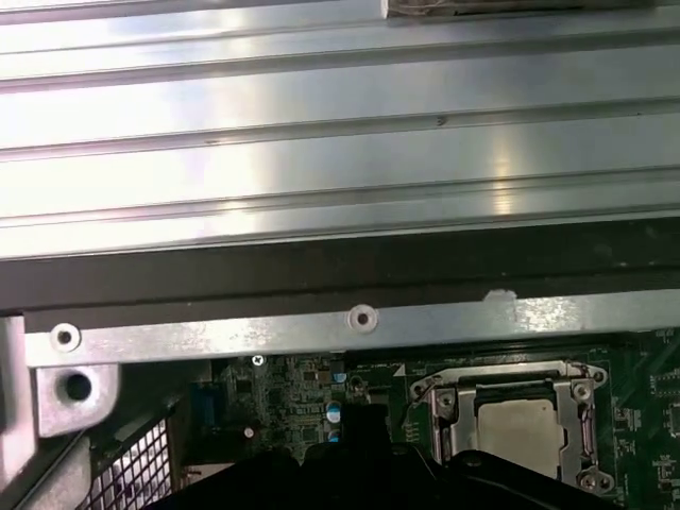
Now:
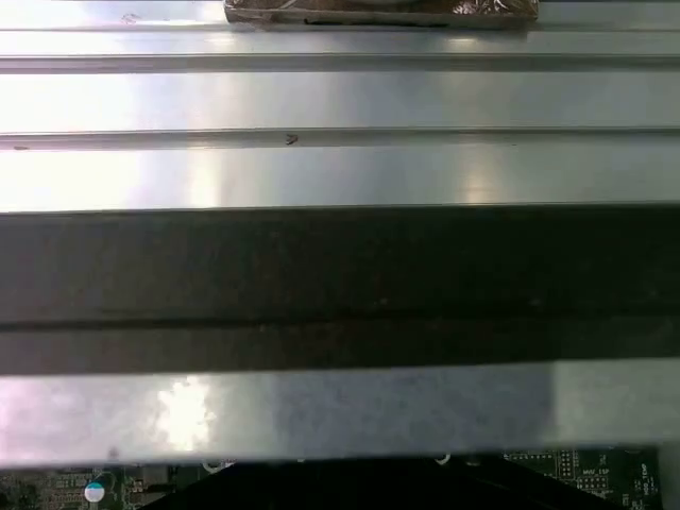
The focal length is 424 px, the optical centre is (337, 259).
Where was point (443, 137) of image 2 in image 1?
[576, 112]
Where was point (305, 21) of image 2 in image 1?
[455, 13]
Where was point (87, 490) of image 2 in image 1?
[329, 414]
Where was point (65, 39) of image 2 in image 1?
[243, 43]
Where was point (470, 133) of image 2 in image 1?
[600, 107]
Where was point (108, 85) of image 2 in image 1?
[284, 81]
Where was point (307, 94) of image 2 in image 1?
[456, 79]
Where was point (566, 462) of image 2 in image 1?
out of view
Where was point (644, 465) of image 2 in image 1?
out of view
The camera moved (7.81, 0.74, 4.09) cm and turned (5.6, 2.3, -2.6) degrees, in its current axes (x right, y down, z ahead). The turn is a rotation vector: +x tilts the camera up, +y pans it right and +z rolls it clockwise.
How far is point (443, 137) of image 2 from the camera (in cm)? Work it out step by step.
Match in image 1: (576, 112)
Lens distortion: small
Without the rotation = (576, 112) rotated by (-5.6, -2.3, 2.6) degrees = (553, 170)
Parallax in x = 553 - 443 = 110 px
Pixels from centre = 553 - 337 = 216 px
Depth = (focal length · move right - pixels from centre · move ahead) / parallax = (424 · 7.81 - 216 · 4.09) / 110 = (3311.44 - 883.44) / 110 = 2428 / 110 = 22.1 cm
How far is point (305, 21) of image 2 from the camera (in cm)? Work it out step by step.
Match in image 1: (455, 13)
Lens distortion: small
Without the rotation = (455, 13) rotated by (-5.6, -2.3, 2.6) degrees = (441, 73)
Parallax in x = 441 - 305 = 136 px
Pixels from centre = 441 - 337 = 104 px
Depth = (focal length · move right - pixels from centre · move ahead) / parallax = (424 · 7.81 - 104 · 4.09) / 136 = (3311.44 - 425.36) / 136 = 2886.08 / 136 = 21.2 cm
